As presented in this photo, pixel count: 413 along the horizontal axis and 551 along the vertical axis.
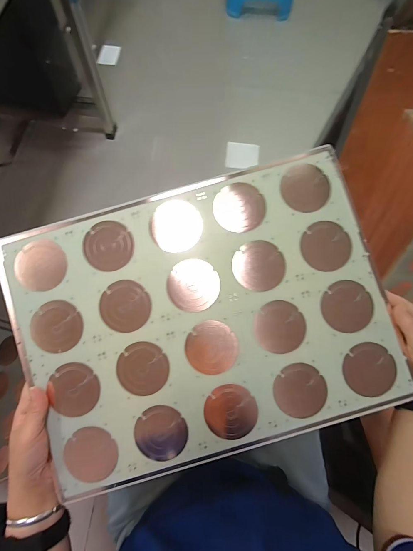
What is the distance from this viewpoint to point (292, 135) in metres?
1.84

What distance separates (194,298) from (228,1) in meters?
1.97

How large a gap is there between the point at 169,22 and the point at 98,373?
6.980 ft

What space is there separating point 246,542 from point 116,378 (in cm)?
21.5

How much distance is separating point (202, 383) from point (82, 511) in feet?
2.39

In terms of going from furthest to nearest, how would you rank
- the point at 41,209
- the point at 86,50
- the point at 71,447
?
the point at 41,209
the point at 86,50
the point at 71,447

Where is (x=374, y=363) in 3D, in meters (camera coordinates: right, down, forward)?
(0.202, 0.108, 0.323)

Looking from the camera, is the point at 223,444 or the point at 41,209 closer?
the point at 223,444

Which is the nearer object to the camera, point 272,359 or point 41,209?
point 272,359

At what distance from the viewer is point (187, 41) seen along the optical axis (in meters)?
1.75

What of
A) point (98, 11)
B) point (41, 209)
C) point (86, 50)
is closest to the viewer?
point (86, 50)

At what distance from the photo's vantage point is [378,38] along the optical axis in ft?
1.62

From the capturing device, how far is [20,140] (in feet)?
3.38

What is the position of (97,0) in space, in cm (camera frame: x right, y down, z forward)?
(-60.8, -150.7, 156.8)

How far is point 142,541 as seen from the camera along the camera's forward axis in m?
0.30

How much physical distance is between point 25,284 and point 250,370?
0.29 meters

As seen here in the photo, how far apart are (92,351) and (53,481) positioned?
0.16 m

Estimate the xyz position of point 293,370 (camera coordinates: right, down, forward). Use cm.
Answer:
(10.6, 11.8, 32.2)

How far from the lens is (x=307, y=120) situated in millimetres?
1761

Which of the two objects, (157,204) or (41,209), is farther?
(41,209)

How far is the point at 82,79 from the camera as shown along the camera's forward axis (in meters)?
1.11

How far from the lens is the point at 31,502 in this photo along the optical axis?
0.28m

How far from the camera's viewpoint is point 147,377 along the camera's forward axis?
1.040 ft
